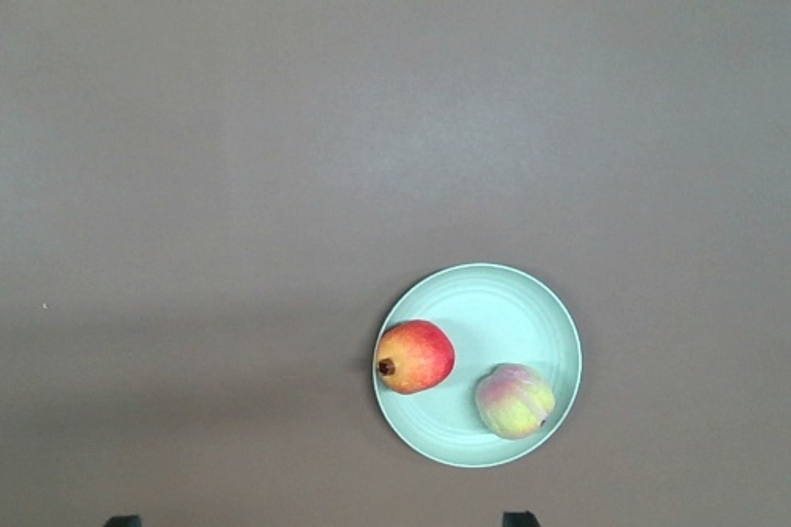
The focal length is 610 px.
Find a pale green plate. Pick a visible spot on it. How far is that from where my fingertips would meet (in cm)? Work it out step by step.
Where the fingertips would meet: pixel (323, 524), depth ≈ 16.4 cm
Pale green plate: pixel (502, 316), depth ≈ 66.2 cm
Forward = object depth - fingertip depth = 66.2 - 16.4 = 49.8 cm
Right of the fingertips ≈ 16.1 cm
Down from the fingertips ≈ -4.5 cm
Total distance = sqrt(forward^2 + right^2 + down^2) = sqrt(49.8^2 + 16.1^2 + (-4.5)^2) = 52.5 cm
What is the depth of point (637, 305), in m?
0.668
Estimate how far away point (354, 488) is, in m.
0.692
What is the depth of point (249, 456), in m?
0.684
